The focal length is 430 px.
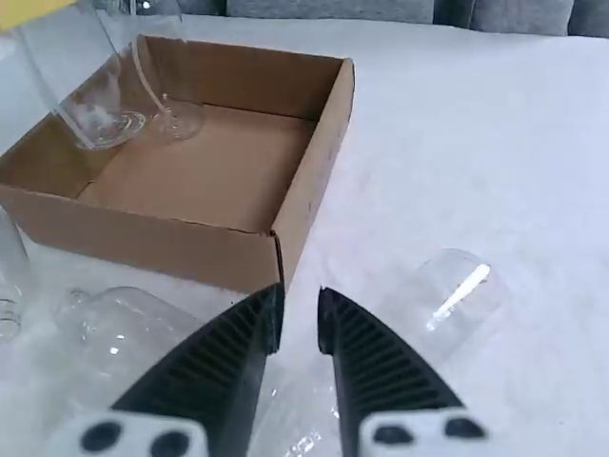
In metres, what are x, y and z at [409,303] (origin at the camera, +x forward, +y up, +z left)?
(0.224, -0.039, -0.050)

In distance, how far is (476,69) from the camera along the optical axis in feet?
1.204

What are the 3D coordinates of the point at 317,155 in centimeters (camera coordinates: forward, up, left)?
(23.4, 4.0, -0.2)

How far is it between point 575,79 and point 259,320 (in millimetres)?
364

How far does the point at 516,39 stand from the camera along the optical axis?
396 millimetres

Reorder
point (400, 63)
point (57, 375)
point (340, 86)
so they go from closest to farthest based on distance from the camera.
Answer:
point (57, 375) → point (340, 86) → point (400, 63)

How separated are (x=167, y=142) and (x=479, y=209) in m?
0.216

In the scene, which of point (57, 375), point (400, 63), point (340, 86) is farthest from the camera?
point (400, 63)

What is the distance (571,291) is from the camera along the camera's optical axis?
0.228 metres

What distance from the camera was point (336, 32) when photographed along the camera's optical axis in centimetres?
41.1

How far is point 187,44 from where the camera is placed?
29.8cm

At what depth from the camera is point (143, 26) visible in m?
0.270

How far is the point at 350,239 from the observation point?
253mm

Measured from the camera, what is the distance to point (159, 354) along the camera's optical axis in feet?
0.679

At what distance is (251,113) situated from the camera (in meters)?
0.327

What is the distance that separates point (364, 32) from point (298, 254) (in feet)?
0.894

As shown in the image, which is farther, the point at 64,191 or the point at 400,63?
the point at 400,63

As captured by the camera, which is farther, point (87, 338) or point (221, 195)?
point (221, 195)

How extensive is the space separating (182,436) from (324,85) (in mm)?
258

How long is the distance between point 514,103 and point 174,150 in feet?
0.854

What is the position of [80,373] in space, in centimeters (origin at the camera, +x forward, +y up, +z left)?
(20.1, -6.8, 10.9)

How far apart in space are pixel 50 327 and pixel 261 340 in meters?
0.157
